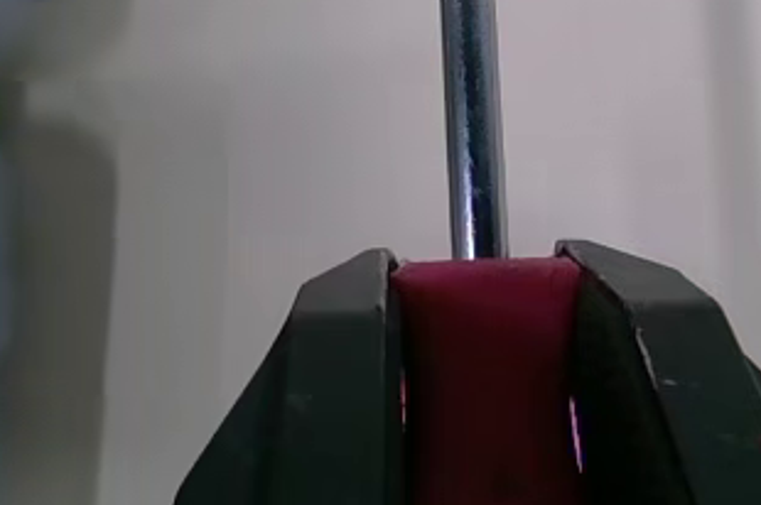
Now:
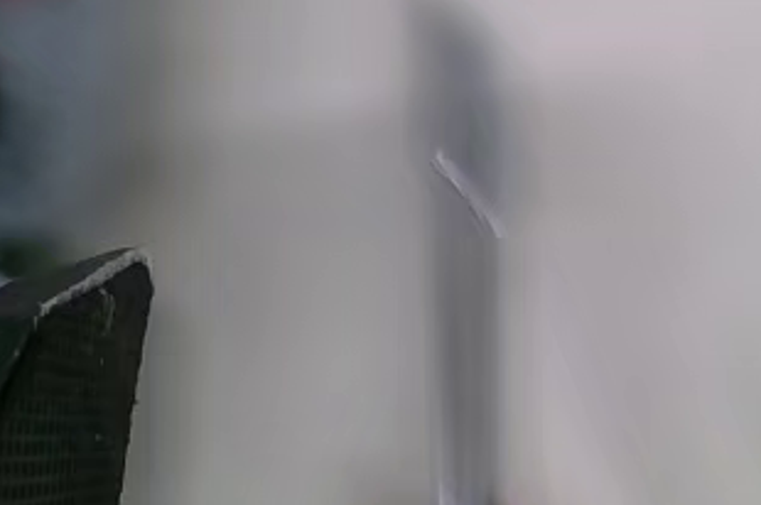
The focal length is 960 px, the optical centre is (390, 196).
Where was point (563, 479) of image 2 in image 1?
hidden
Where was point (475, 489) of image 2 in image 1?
hidden
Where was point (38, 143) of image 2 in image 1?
out of view
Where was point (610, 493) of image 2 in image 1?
hidden
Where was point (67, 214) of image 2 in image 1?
out of view
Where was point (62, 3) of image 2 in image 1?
out of view
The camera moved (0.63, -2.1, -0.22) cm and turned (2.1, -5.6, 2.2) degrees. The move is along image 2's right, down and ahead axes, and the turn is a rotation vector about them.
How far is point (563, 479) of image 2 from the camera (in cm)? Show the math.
Match in image 1: hidden, so can't triangulate
Estimated depth ≈ 14.6 cm
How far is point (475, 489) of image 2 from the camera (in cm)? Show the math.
Match in image 1: hidden, so can't triangulate
Estimated depth ≈ 15.0 cm
